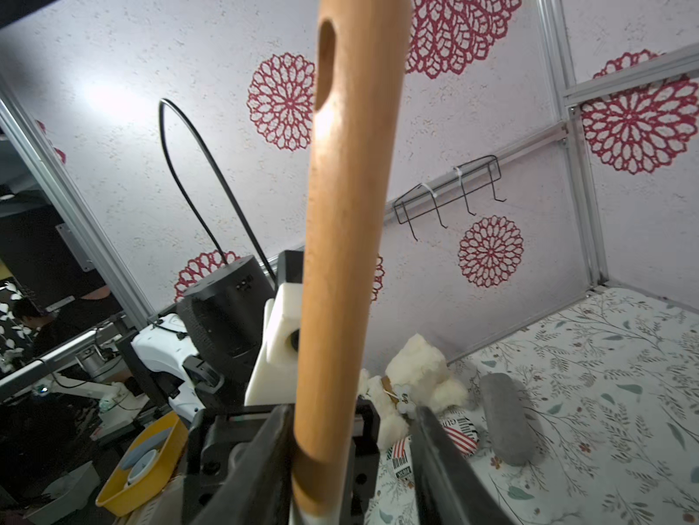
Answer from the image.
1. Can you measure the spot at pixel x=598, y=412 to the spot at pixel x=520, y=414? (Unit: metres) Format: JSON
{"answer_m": 0.118}
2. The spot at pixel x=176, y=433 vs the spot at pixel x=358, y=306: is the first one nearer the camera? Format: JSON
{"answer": false}
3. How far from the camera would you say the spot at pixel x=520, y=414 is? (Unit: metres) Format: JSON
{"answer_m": 0.493}
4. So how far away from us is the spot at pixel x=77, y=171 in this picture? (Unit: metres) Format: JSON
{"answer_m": 0.594}
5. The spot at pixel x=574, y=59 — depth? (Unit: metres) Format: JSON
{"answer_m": 0.601}
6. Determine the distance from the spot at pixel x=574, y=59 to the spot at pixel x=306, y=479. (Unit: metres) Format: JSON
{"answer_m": 0.839}
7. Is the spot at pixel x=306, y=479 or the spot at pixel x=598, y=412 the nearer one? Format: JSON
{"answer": "spot at pixel x=306, y=479"}
